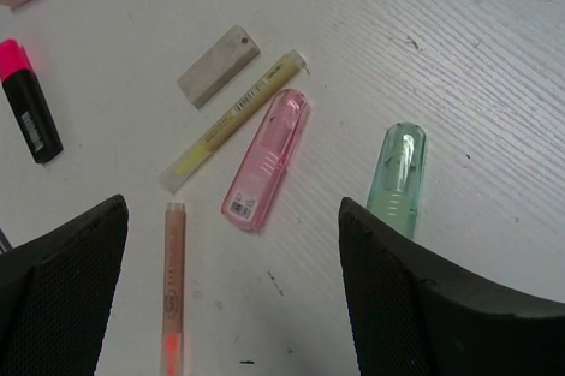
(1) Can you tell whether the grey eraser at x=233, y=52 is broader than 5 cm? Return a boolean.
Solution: false
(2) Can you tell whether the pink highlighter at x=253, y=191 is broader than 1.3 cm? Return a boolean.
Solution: true
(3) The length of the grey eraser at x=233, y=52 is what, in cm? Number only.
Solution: 5.4
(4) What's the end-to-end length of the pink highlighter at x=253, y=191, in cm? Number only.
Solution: 8.5
